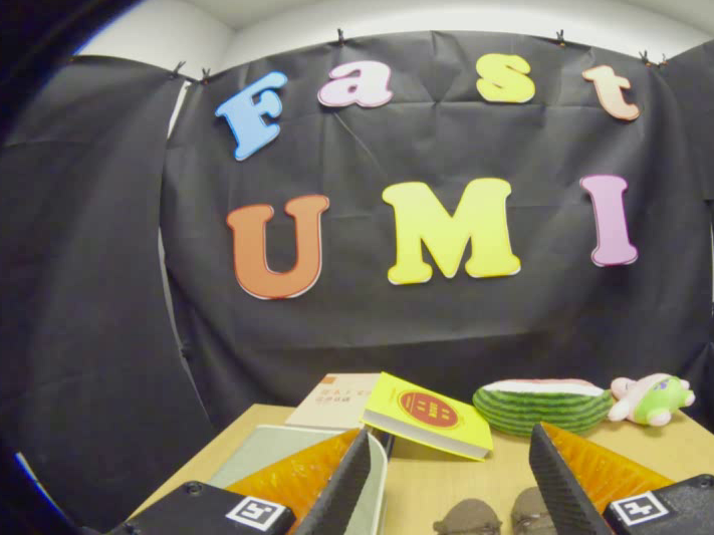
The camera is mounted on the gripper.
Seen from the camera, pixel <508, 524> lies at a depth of 11.2 in.
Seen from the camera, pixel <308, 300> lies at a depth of 35.5 in.
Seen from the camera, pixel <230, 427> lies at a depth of 30.3 in.
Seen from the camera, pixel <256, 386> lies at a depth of 37.5 in.
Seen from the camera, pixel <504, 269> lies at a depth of 30.6 in.
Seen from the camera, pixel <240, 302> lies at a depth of 37.7 in.
